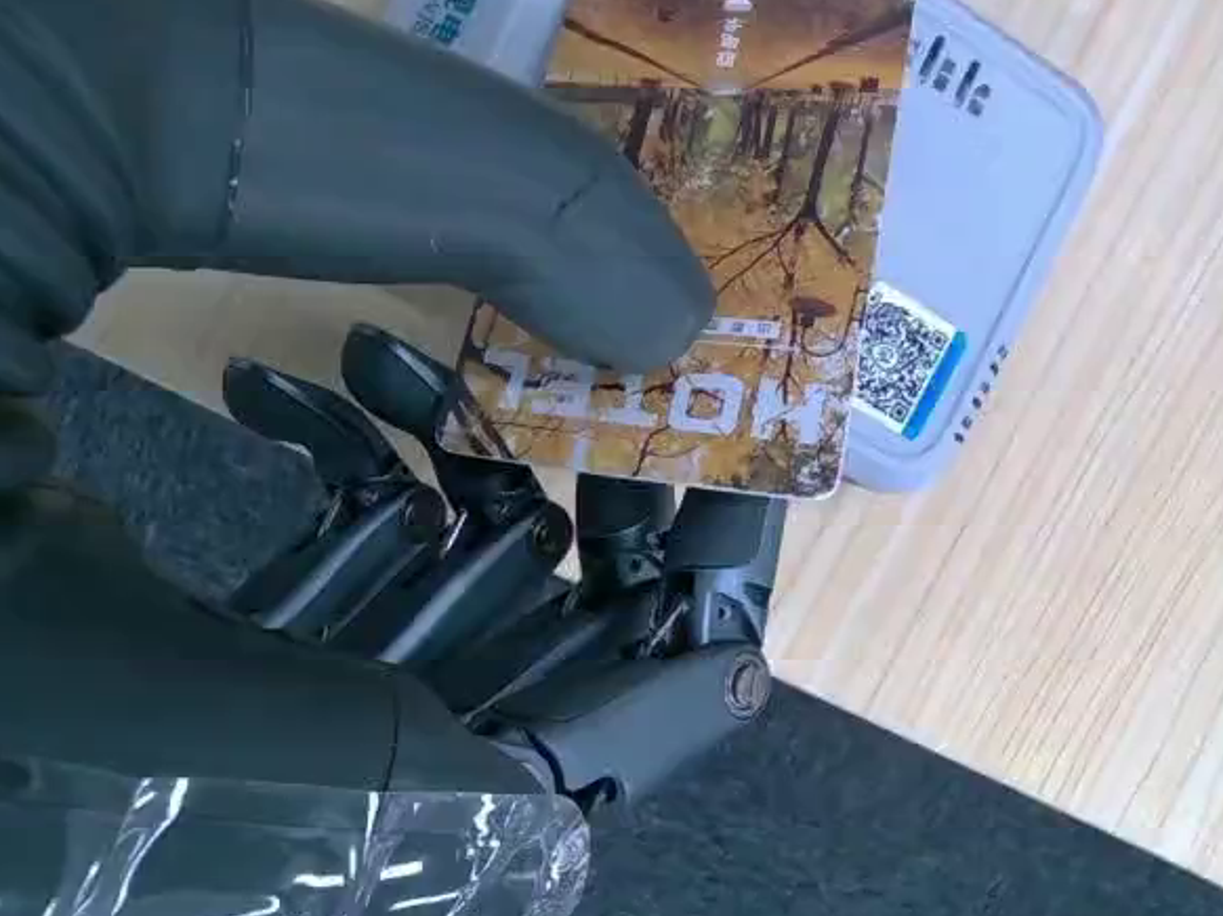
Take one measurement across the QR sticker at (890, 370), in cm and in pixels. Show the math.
Physical span ≈ 2.1 cm
Edge pixels: (868, 410), (925, 310)
Span in the image = √((925 − 868)² + (410 − 310)²) = 115 px
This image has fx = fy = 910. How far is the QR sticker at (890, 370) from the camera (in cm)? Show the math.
Distance = focal length × physical span / span in the image = 910 × 2.1 / 115 = 16.6 cm
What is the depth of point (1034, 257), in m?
0.172
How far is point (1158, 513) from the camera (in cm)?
21.9
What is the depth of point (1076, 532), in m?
0.216
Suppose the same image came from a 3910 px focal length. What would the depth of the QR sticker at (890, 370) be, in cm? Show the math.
Distance = focal length × physical span / span in the image = 3910 × 2.1 / 115 = 71.4 cm
